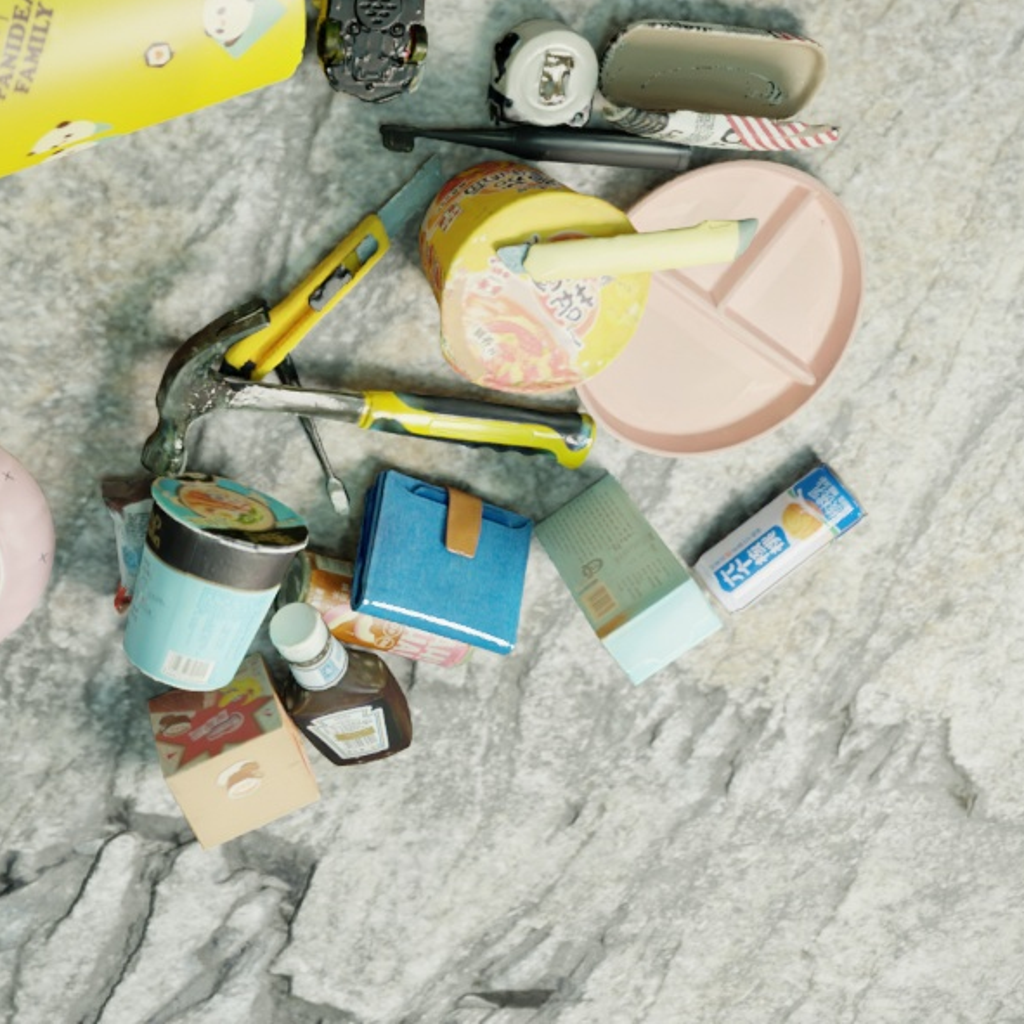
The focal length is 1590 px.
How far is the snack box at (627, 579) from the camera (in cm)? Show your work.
Edges: (567, 501), (680, 656)
True size across the view ≈ 13.6 cm
Size in the image = sqrt((680 - 567)^2 + (656 - 501)^2) = 192 px
Depth = focal length * true size / size in the image = 1590 * 13.6 / 192 = 112.6 cm
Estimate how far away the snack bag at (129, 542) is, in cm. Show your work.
Edges: (125, 474), (125, 612)
True size across the view ≈ 9.5 cm
Size in the image = 612 - 474 = 138 px
Depth = focal length * true size / size in the image = 1590 * 9.5 / 138 = 109.5 cm
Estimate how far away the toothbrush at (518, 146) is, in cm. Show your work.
Edges: (379, 131), (697, 154)
True size across the view ≈ 20.8 cm
Size in the image = sqrt((697 - 379)^2 + (154 - 131)^2) = 319 px
Depth = focal length * true size / size in the image = 1590 * 20.8 / 319 = 103.7 cm
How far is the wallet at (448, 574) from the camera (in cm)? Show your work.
Edges: (358, 536), (524, 585)
True size across the view ≈ 12.4 cm
Size in the image = sqrt((524 - 358)^2 + (585 - 536)^2) = 173 px
Depth = focal length * true size / size in the image = 1590 * 12.4 / 173 = 114.0 cm
